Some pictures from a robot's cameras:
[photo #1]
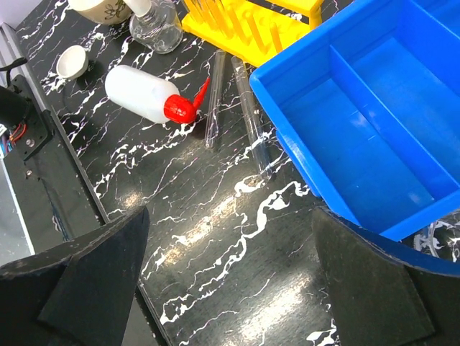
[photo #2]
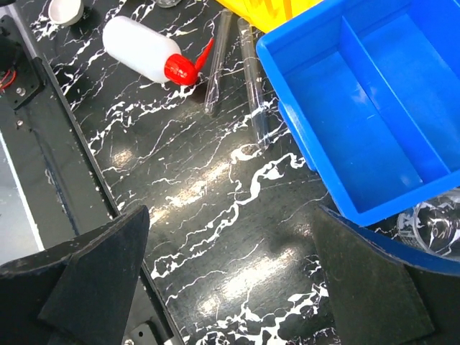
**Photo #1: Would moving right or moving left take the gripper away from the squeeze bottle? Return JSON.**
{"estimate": "right"}

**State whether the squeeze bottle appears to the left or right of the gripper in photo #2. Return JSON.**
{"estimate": "left"}

